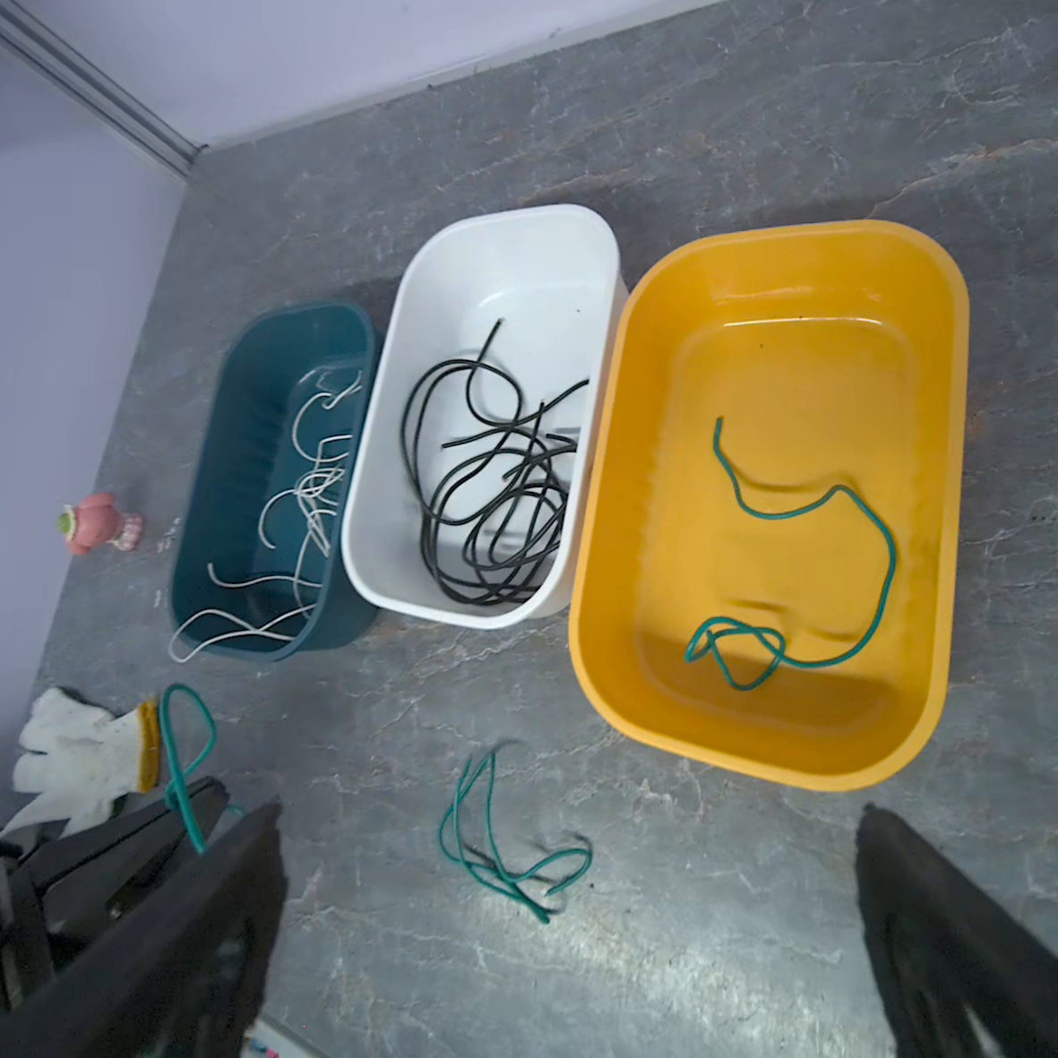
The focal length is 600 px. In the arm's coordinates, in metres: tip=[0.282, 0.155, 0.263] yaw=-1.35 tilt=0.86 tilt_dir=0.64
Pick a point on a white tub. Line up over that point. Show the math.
White tub: at (525, 268)
Spot straight below the gripper: (755, 747)
Gap right in the image ≈ -0.132 m
Gap up in the image ≈ 0.292 m
Image right, in the arm's axes = (cos(yaw), sin(yaw)) = (cos(-1.35), sin(-1.35)) = (0.219, -0.976)
Image up, in the arm's axes = (-sin(yaw), cos(yaw)) = (0.976, 0.219)
Move = gap right × image right + gap up × image up = -0.132 × (0.219, -0.976) + 0.292 × (0.976, 0.219) = (0.256, 0.193) m
Target = tip + move = (0.282, 0.155) + (0.256, 0.193) = (0.538, 0.348) m
Distance to move = √(0.256² + 0.193²) = 0.321 m
Lined up before the move (within 0.02 m)? 0.321 ≥ 0.02, so no
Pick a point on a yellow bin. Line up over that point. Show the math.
Yellow bin: at (800, 331)
Spot straight below the gripper: (755, 747)
Gap right in the image ≈ 0.039 m
Gap up in the image ≈ 0.210 m
Image right, in the arm's axes = (cos(yaw), sin(yaw)) = (cos(-1.35), sin(-1.35)) = (0.219, -0.976)
Image up, in the arm's axes = (-sin(yaw), cos(yaw)) = (0.976, 0.219)
Move = gap right × image right + gap up × image up = 0.039 × (0.219, -0.976) + 0.210 × (0.976, 0.219) = (0.214, 0.008) m
Target = tip + move = (0.282, 0.155) + (0.214, 0.008) = (0.496, 0.163) m
Distance to move = √(0.214² + 0.008²) = 0.214 m
Lined up before the move (within 0.02 m)? 0.214 ≥ 0.02, so no
